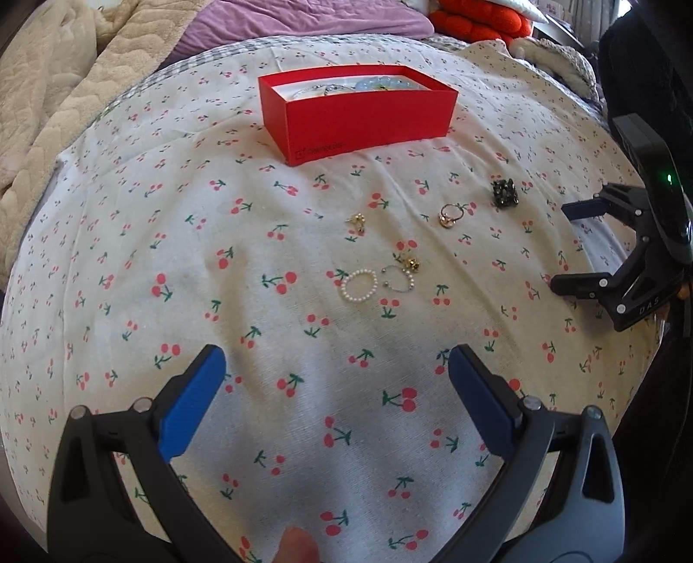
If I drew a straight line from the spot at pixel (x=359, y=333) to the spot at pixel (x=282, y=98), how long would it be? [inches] 6.5 inches
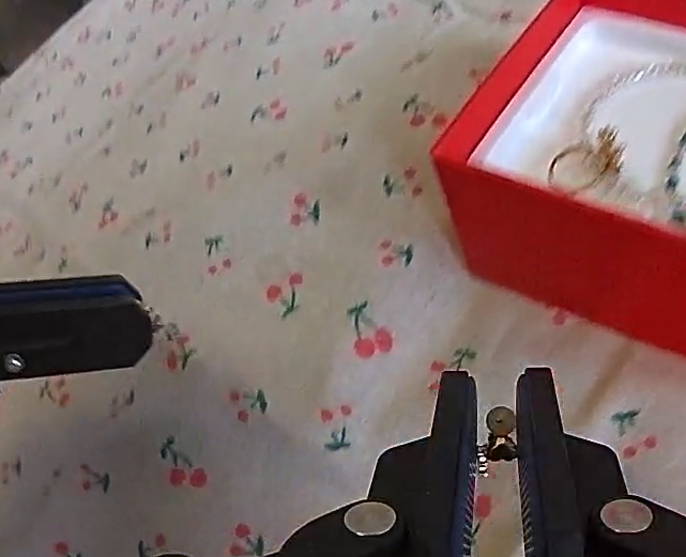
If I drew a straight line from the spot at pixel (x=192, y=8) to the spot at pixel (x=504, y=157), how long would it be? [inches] 11.8 inches
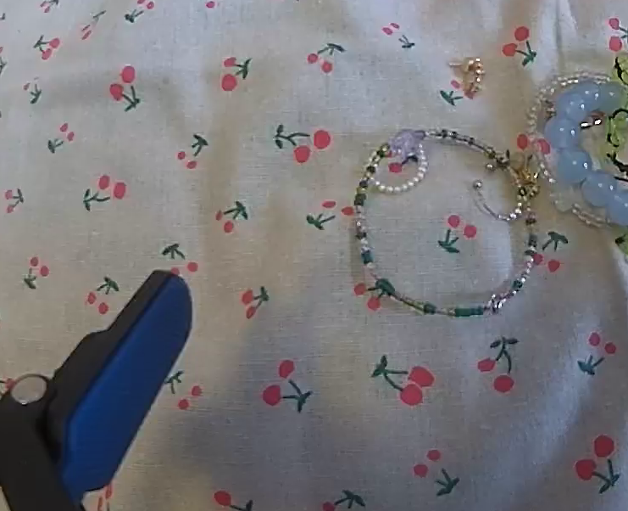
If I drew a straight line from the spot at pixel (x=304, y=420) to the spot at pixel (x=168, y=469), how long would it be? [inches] 1.9 inches
